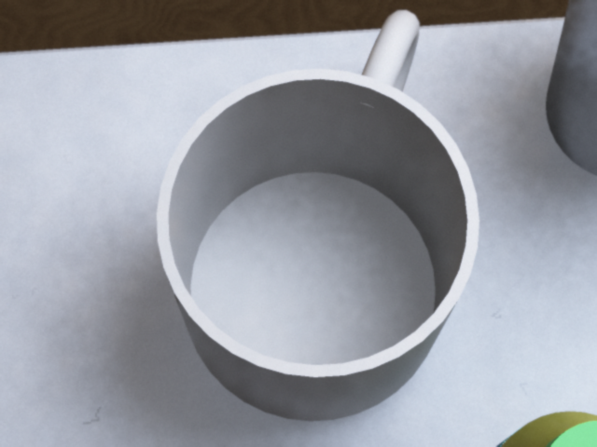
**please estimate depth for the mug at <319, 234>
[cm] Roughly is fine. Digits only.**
41

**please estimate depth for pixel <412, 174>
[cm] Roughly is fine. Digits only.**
38

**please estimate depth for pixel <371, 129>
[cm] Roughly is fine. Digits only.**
37

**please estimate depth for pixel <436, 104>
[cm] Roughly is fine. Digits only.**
43

